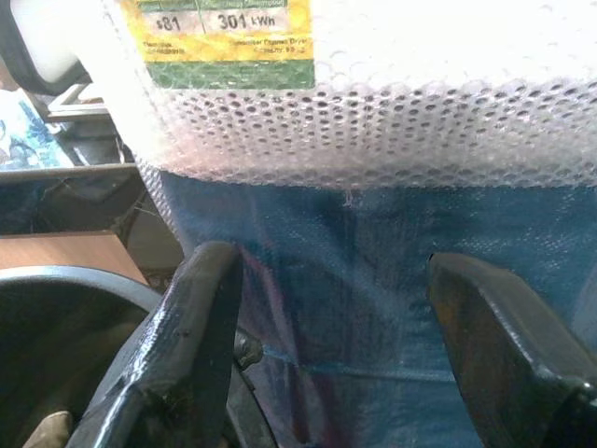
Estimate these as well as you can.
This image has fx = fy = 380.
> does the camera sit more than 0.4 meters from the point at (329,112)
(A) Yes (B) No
(B) No
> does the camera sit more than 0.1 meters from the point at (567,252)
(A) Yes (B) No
(A) Yes
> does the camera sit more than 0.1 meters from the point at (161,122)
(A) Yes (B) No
(A) Yes
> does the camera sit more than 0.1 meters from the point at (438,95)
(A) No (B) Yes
(B) Yes
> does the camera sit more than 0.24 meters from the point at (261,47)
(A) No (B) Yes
(A) No
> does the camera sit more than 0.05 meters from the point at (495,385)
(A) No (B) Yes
(B) Yes
